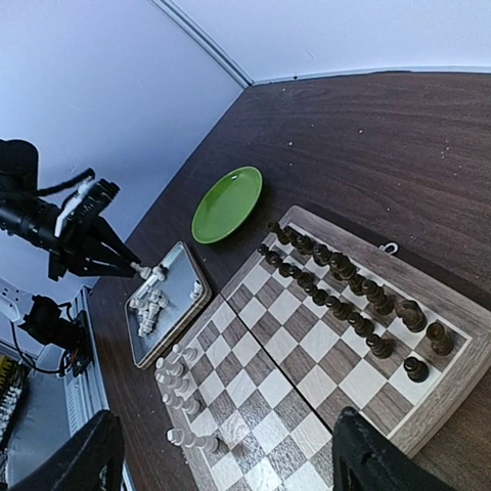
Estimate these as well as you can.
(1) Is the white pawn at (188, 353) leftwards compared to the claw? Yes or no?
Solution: Yes
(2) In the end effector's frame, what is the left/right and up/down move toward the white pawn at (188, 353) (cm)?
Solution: 4.0 left / 19.5 down
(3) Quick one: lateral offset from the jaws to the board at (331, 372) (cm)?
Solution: 9.0 right
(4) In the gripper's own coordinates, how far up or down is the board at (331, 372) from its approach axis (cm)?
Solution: 11.7 down
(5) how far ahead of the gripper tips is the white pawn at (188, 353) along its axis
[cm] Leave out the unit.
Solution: 25.2
